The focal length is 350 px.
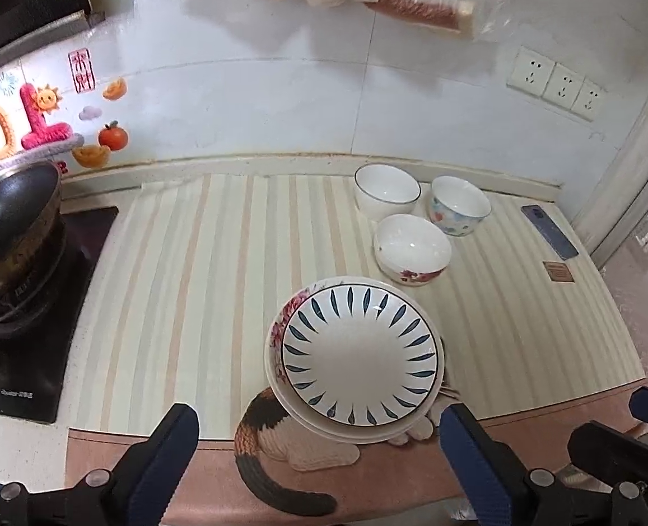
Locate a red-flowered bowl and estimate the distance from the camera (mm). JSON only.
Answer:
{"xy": [413, 250], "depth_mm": 529}

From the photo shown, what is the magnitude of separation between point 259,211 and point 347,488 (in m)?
0.442

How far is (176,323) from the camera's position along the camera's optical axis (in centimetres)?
41.8

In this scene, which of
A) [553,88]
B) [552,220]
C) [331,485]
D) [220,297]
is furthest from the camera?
[552,220]

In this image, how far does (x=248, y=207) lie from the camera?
57.6 cm

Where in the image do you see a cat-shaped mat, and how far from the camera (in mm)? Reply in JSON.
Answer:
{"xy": [284, 437], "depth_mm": 340}

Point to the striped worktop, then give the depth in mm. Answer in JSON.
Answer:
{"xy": [203, 289], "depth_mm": 458}

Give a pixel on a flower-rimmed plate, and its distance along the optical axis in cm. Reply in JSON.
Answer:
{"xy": [283, 317], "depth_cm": 39.3}

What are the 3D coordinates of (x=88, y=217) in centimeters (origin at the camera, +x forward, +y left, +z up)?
(53.7, 44.2, 10.2)

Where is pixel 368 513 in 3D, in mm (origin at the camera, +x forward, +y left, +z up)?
(301, -52, -273)

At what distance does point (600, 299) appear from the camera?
0.545 metres

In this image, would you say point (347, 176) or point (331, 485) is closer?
point (331, 485)

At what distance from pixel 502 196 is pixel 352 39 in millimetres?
480

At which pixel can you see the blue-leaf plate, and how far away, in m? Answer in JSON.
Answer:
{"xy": [363, 359], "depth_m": 0.400}

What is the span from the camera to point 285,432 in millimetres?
344

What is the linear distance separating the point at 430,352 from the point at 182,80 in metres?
0.552

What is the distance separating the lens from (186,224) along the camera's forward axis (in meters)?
0.540

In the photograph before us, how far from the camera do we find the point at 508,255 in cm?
57.8

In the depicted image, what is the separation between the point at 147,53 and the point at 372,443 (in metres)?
0.645

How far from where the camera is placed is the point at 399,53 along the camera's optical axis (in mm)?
483

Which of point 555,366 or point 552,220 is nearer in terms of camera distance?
point 555,366

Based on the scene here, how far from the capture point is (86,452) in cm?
28.8

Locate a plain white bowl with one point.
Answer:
(386, 191)
